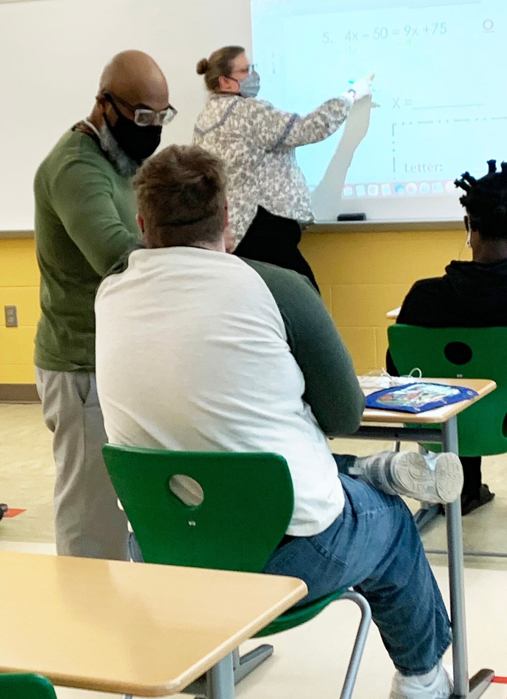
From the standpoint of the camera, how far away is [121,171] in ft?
7.66

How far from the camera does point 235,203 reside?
448 centimetres

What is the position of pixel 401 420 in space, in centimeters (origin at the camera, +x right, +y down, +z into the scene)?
(30, 14, 197)

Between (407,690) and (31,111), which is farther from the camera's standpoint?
(31,111)

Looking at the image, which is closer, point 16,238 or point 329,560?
point 329,560

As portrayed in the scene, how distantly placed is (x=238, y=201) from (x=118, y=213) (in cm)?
224

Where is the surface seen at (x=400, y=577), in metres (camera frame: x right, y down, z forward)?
(0.28, 0.43, 1.85)

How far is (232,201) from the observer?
4.45 metres

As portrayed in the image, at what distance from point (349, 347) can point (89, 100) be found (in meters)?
1.91

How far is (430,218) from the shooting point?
473 cm

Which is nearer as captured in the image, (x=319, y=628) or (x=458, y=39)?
(x=319, y=628)

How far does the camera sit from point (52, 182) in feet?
7.29

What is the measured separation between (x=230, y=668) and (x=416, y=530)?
37.8 inches

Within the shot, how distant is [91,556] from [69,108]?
348 cm

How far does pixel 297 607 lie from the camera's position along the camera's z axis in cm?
168

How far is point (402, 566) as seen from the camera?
6.06 feet

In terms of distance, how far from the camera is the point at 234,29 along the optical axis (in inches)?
194

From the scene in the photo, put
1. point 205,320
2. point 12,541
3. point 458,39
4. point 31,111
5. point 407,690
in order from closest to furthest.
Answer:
1. point 205,320
2. point 407,690
3. point 12,541
4. point 458,39
5. point 31,111

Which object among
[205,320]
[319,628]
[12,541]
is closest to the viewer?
[205,320]

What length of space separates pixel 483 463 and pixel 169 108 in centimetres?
235

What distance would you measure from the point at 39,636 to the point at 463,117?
405 centimetres

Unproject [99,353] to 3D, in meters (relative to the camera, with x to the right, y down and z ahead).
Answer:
(-0.27, 0.01, 1.72)

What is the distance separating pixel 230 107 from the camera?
14.3ft
